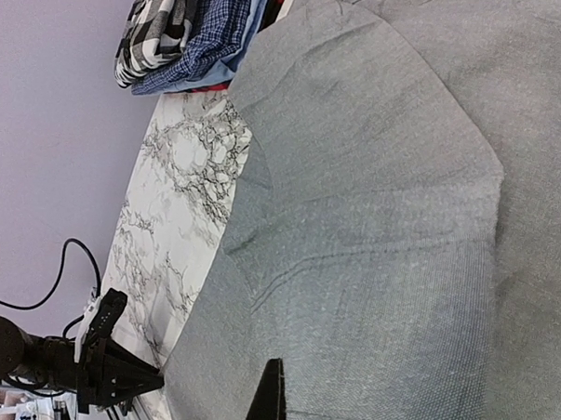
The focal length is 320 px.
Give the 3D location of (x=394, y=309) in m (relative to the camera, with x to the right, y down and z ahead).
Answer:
(0.063, 0.055, 0.162)

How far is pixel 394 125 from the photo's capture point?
0.198 m

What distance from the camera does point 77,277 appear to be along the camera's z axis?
0.605 meters

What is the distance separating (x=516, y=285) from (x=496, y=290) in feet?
0.038

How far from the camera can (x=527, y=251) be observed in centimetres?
13.1

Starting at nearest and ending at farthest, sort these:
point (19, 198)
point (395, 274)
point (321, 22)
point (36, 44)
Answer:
point (395, 274), point (321, 22), point (36, 44), point (19, 198)

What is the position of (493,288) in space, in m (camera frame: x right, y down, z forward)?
(0.107, 0.039, 0.133)

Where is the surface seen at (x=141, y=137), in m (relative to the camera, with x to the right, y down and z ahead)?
(-0.290, -0.153, 0.616)

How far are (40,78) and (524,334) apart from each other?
72.4 centimetres

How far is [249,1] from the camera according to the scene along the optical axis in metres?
0.322

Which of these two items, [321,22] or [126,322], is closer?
[321,22]

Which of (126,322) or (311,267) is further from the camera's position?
(126,322)

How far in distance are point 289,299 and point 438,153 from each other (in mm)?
139

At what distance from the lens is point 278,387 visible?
0.235ft

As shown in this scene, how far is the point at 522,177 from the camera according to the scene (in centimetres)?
14.1

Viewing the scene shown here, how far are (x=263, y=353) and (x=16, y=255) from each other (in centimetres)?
58.3

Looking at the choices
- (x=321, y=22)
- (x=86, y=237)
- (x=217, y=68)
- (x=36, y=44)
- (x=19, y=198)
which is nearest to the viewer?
(x=321, y=22)

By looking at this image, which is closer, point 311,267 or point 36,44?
point 311,267

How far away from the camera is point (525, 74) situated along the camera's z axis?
0.144m

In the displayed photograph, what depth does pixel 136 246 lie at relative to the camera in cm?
47.4

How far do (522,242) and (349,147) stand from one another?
13.2 centimetres

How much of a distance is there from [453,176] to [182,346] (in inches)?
12.37

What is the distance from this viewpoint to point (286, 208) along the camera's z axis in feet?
0.815
